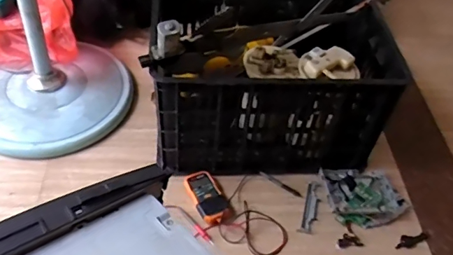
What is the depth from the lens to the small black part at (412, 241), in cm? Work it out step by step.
Edges: (395, 247), (428, 235)
True span across the line of sight ≈ 7.3 cm
Span in pixels = √((428 - 395)² + (247 - 235)²) = 35 px
Focal length ≈ 460 px
Distance from the camera = focal length · true span / span in pixels = 460 · 7.3 / 35 = 95.9 cm
